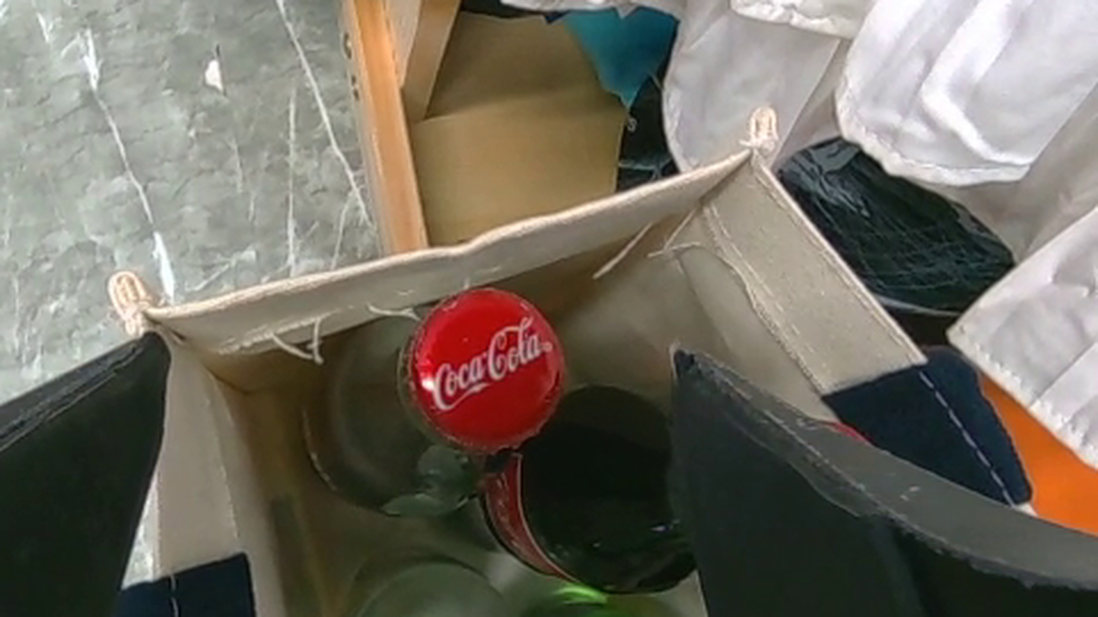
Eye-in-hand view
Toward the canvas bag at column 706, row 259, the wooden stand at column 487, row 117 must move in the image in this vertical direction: down.
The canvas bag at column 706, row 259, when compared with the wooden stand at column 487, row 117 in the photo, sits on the right.
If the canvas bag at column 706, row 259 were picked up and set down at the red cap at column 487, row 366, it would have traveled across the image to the left.
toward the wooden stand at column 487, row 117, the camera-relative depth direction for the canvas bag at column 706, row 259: farther
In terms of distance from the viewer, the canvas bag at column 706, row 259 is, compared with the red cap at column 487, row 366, farther.
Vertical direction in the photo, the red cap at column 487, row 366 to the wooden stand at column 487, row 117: up.
